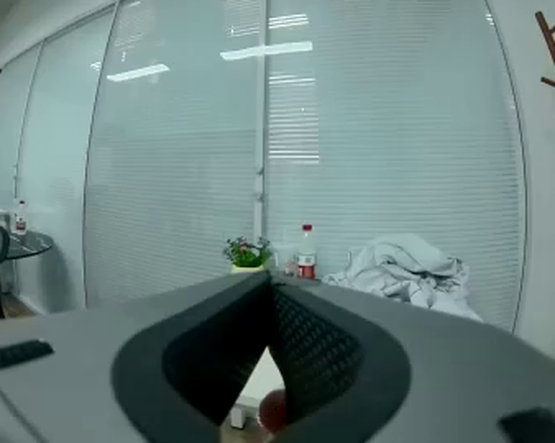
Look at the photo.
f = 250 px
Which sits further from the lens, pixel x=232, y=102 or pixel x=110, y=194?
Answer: Pixel x=110, y=194
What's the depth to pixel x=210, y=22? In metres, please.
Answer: 0.954 m
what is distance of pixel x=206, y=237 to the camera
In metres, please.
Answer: 1.090 m
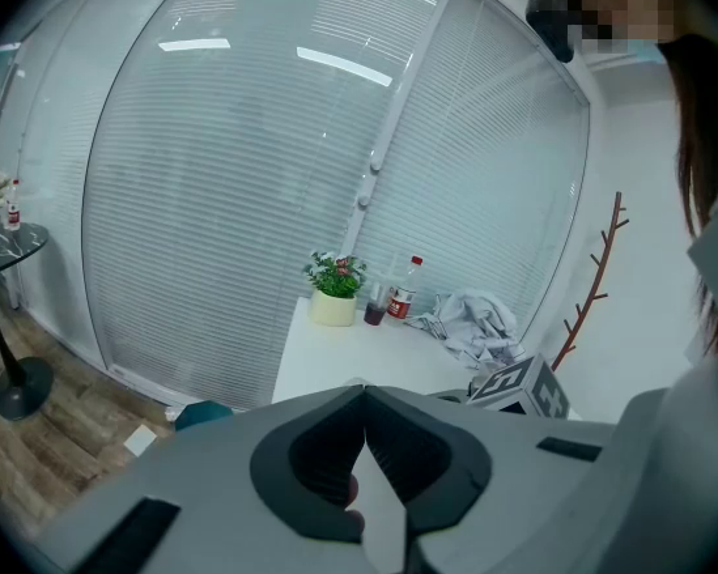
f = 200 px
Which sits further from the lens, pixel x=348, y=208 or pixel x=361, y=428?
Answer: Pixel x=348, y=208
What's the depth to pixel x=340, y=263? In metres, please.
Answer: 0.467 m
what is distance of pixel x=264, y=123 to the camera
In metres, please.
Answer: 0.435 m
